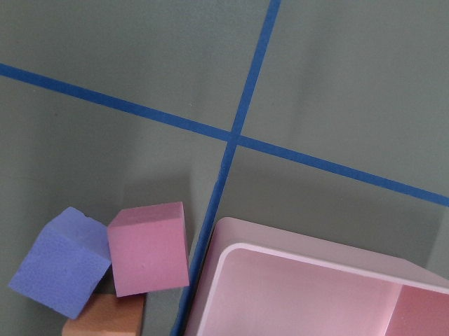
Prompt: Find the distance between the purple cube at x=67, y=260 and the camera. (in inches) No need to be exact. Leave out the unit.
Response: 10

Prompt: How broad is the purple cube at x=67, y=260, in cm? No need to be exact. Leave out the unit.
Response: 6

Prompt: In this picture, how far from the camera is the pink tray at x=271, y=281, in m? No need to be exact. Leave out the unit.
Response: 0.34

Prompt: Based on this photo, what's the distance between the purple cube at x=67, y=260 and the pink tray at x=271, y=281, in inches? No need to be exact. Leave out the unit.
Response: 8

